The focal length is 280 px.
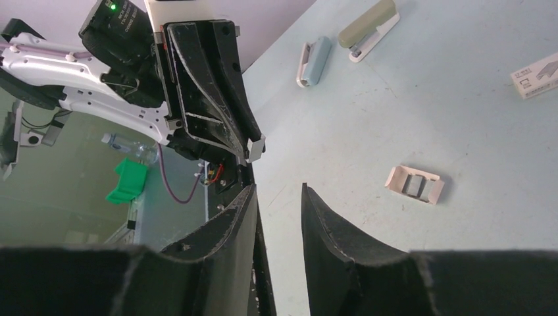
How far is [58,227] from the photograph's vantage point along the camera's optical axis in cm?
155.9

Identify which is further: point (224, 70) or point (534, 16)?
point (534, 16)

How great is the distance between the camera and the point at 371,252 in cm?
6.7

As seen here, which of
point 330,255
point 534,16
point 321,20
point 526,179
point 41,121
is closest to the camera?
point 330,255

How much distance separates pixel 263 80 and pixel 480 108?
48.6 centimetres

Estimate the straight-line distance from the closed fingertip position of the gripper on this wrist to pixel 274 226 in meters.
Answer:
0.370

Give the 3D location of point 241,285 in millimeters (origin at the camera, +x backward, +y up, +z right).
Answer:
(-82, -37, -12)

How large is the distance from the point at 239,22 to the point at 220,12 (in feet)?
0.179

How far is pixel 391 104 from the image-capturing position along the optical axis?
43.0 cm

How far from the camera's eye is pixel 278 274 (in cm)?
46.0

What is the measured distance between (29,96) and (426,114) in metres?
0.602

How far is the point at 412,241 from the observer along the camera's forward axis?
0.340m

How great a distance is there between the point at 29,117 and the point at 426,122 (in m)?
1.012

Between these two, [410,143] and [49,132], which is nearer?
[410,143]

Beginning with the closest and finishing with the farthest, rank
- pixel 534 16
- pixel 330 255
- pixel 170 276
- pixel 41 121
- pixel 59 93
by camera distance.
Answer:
pixel 170 276 → pixel 330 255 → pixel 534 16 → pixel 59 93 → pixel 41 121

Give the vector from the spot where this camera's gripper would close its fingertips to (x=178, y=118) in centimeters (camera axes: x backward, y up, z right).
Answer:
(-12.4, 5.5, -9.8)

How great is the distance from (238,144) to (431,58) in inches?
13.45

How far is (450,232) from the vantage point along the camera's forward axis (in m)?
0.317

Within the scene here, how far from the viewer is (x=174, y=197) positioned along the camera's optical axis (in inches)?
30.43

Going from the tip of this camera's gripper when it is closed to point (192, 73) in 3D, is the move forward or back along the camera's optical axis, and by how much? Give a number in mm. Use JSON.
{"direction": "forward", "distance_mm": 84}

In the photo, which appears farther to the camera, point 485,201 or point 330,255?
point 485,201

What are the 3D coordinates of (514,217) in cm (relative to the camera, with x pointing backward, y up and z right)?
(-28.3, -6.0, 23.5)

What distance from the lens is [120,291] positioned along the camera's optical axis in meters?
0.030

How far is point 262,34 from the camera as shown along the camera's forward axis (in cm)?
80.5

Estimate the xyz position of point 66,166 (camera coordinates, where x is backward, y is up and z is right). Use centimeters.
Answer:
(-145.3, -4.5, -111.5)

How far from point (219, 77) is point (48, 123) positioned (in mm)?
862

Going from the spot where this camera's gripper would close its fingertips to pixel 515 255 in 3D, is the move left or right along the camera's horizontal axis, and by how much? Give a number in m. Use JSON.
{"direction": "right", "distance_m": 0.029}
